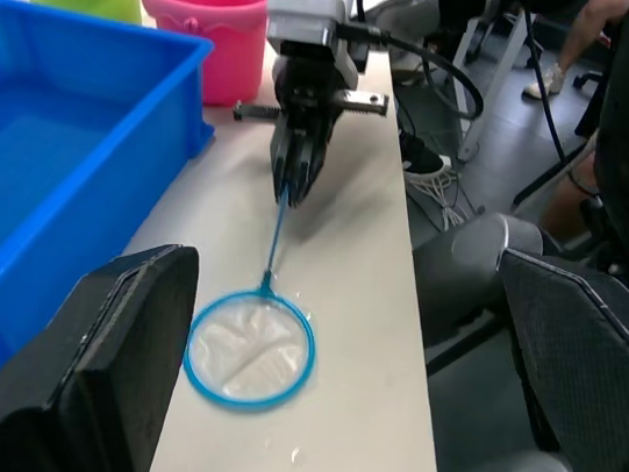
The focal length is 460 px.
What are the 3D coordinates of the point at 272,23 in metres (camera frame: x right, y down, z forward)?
(-0.027, -0.135, 0.289)

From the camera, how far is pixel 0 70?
1.271 feet

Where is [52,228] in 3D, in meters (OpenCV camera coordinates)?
(-0.118, -0.003, 0.210)

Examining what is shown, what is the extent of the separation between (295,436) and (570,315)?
19.1cm

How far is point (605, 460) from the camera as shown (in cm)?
6.4

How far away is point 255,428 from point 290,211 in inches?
6.51

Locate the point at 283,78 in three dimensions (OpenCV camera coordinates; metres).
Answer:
(-0.022, -0.110, 0.319)

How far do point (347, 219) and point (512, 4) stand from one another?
0.224 meters

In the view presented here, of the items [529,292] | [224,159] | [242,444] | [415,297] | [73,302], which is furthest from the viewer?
[224,159]

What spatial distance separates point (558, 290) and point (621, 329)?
0.015 metres

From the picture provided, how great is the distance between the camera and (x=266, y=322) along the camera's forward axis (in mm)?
281

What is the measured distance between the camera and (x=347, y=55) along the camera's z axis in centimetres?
32.3

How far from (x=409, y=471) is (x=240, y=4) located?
40.6 centimetres

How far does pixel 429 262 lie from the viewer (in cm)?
51.3

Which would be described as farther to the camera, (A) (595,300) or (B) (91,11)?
(B) (91,11)

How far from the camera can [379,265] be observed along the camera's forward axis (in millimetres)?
322

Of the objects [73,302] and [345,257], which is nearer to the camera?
[73,302]

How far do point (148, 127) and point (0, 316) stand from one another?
0.449 feet

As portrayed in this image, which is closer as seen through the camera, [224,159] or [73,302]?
[73,302]

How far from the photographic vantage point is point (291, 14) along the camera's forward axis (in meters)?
0.285

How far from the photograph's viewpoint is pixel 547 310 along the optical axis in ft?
0.265

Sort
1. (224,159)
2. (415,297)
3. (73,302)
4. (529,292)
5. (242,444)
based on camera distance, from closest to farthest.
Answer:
(73,302)
(529,292)
(242,444)
(415,297)
(224,159)

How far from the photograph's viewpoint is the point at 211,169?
0.371m
